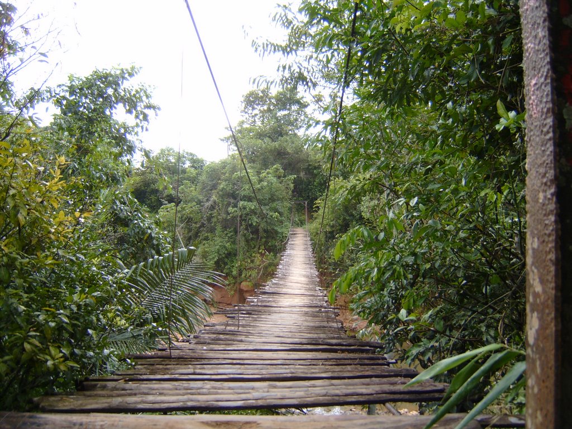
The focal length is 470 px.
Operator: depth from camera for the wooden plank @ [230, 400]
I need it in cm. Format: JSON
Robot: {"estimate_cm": 188.2}
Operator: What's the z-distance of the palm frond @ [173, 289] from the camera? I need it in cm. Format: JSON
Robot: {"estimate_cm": 363.6}
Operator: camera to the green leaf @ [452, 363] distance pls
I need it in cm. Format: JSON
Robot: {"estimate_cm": 122.8}
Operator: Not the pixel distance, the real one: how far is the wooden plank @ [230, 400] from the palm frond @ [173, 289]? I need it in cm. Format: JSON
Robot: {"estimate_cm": 187.8}
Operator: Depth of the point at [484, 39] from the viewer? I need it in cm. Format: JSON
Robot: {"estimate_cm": 209.7}
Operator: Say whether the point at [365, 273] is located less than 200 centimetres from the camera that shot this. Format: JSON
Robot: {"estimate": false}
